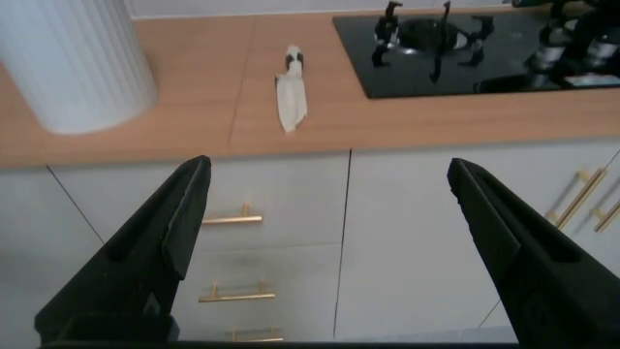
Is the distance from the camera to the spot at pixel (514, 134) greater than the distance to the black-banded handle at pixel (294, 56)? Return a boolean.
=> false
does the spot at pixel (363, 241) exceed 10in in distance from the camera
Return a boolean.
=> true
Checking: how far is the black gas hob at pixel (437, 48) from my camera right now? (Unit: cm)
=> 58.3
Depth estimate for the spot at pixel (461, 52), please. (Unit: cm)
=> 57.3
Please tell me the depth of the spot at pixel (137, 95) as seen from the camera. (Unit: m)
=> 0.428
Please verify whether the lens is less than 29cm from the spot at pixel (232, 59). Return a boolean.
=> false
